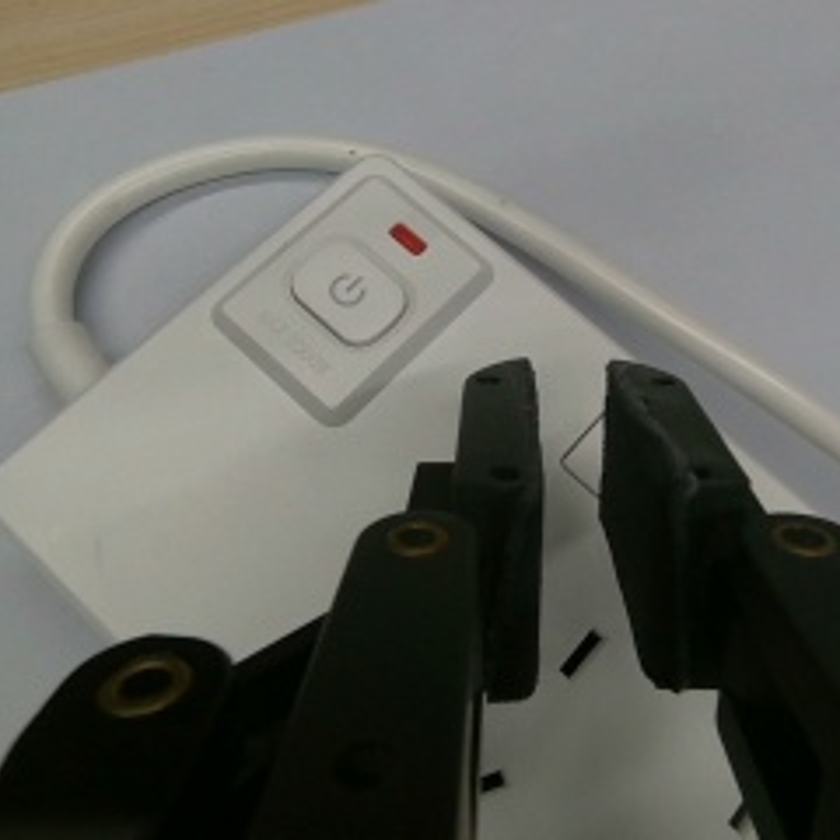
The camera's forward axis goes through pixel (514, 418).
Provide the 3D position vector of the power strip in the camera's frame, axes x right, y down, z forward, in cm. (-4.8, 1.2, 11.2)
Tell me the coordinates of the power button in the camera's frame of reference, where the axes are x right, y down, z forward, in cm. (-2.7, -2.1, 12.2)
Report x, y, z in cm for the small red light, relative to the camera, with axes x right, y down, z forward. (-1.8, -3.1, 12.7)
